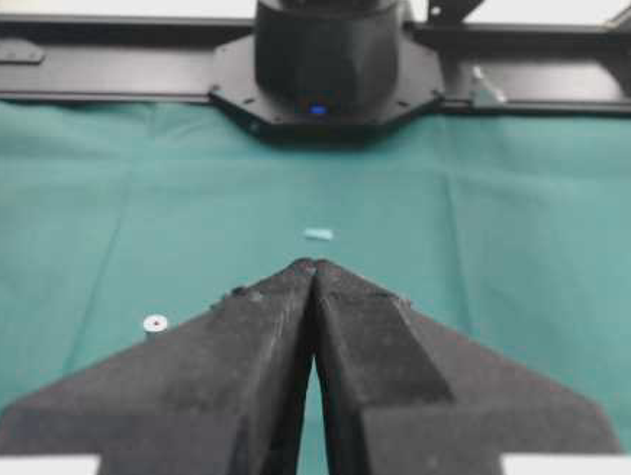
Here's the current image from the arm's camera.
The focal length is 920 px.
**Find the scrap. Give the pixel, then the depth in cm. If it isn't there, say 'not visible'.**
(319, 234), 61.6 cm

